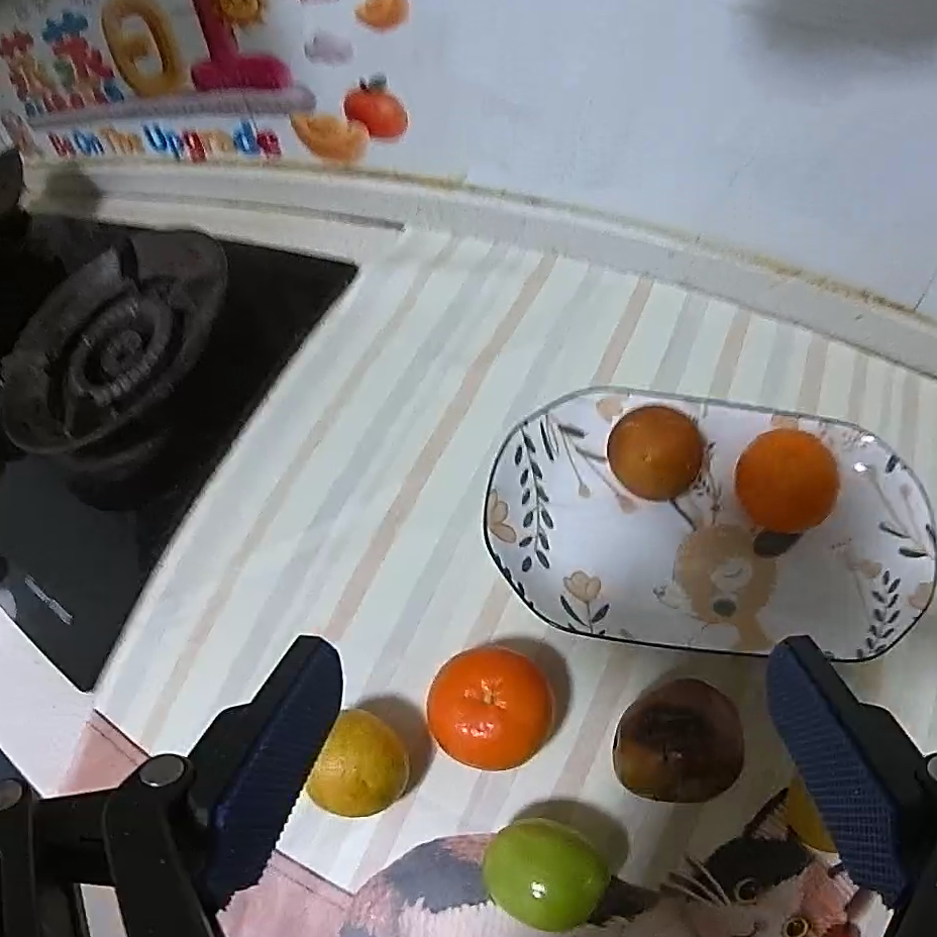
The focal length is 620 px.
Determine the physical width of the dull orange fruit at [655, 453]. (in inches)
approx. 2.2 inches
For the green fruit at [543, 874] and the black gas hob, which is farther from the camera?
the black gas hob
Who's farther from the camera here, the small yellow fruit at [357, 762] or the bright orange?
the bright orange
What distance separates the tangerine from the camera? (in inches)
approx. 11.0 inches
From the camera's point of view, which is nearer: the dark brown fruit at [677, 740] or the floral oval plate?
the dark brown fruit
